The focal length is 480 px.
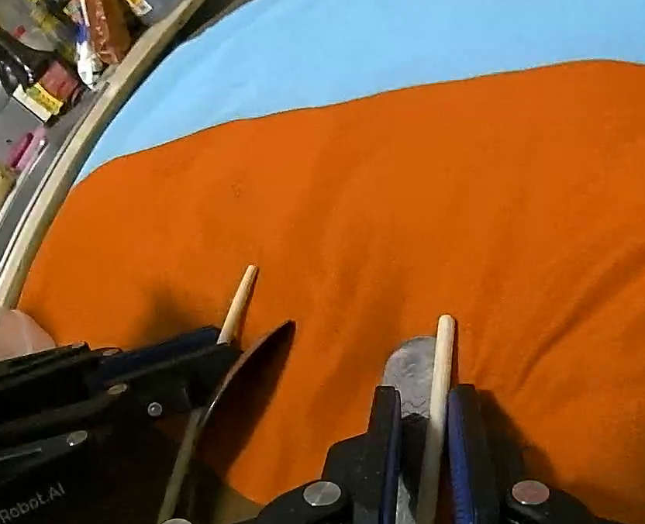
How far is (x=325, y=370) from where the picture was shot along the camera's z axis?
0.137 m

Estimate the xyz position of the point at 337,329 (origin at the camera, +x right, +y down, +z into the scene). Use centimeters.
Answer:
(0.4, 2.0, 14.1)

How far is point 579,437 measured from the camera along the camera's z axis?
8.8 cm

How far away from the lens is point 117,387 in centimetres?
13.7

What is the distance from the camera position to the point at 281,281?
165mm

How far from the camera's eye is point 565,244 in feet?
0.364

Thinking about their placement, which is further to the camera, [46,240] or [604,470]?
[46,240]

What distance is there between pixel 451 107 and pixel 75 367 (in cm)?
16.6

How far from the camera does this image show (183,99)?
0.305 meters

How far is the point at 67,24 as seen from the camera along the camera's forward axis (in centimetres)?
76.7

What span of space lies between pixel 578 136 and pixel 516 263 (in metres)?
0.045

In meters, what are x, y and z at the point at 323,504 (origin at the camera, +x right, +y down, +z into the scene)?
(-0.001, 0.040, 0.073)

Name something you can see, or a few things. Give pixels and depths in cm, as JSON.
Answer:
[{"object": "spoon", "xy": [251, 370], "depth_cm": 15.4}, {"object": "knife", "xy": [406, 370], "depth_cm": 12.2}]

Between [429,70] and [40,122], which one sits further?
[40,122]

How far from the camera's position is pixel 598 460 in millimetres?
83

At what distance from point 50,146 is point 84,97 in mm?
143

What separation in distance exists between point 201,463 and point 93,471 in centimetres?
4.7

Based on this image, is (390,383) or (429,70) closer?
(390,383)
